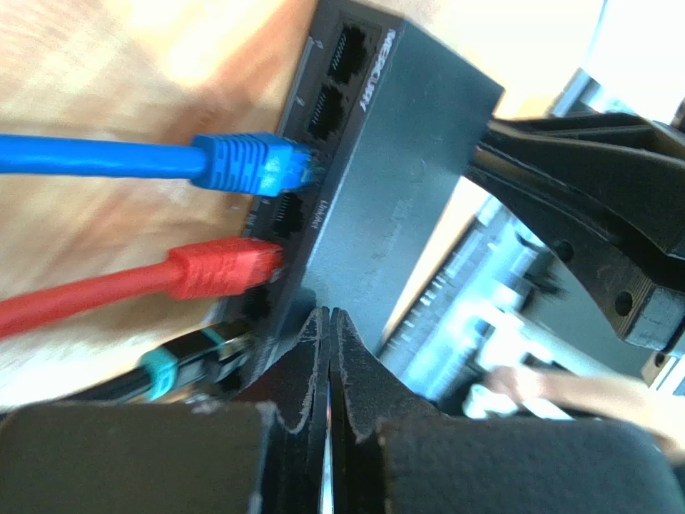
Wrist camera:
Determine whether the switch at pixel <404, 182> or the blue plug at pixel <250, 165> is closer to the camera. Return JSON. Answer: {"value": "blue plug"}
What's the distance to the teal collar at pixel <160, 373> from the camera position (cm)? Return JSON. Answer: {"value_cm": 10.6}
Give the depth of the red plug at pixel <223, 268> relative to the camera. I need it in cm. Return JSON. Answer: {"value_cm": 11.1}
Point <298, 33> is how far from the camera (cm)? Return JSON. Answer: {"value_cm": 11.3}
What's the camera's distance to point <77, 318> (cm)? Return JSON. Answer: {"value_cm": 10.3}
